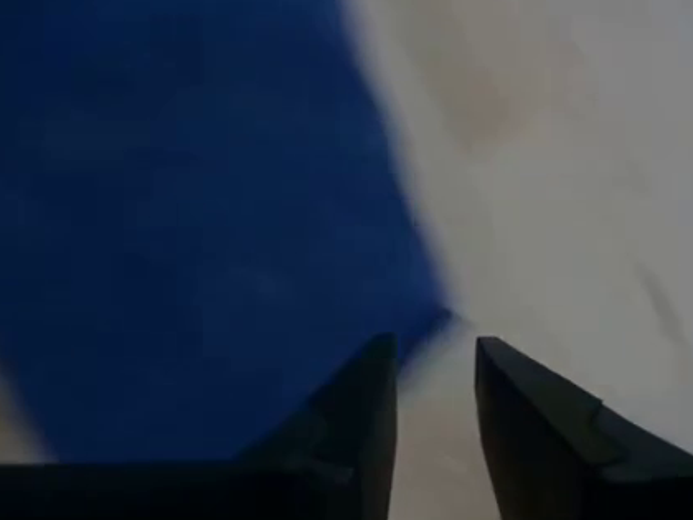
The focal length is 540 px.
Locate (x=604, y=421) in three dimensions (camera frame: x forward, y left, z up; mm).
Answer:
(65, -33, -21)

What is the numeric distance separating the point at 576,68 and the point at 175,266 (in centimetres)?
12.9

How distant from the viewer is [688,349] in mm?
181

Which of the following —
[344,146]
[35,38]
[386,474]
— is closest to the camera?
[386,474]

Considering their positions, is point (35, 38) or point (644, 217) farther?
point (644, 217)

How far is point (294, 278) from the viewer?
0.137m

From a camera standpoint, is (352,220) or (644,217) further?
(644,217)

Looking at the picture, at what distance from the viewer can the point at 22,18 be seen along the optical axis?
0.381ft

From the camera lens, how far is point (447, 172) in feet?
0.486

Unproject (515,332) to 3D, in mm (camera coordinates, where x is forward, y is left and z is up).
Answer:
(158, -51, -22)

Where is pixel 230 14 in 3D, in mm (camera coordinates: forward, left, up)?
(128, 27, 58)

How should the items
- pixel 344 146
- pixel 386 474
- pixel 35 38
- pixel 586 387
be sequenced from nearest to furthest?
pixel 386 474 < pixel 35 38 < pixel 344 146 < pixel 586 387

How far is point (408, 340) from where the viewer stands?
14.8 centimetres

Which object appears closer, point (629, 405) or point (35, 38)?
point (35, 38)

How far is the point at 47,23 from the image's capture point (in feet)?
0.385

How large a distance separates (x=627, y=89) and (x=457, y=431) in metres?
0.120

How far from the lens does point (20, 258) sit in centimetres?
11.9

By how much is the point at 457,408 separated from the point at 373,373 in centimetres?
8.1

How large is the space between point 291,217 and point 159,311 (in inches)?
1.49

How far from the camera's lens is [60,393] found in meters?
0.123

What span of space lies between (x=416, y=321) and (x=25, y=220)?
0.095 metres

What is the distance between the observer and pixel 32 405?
12.2 cm
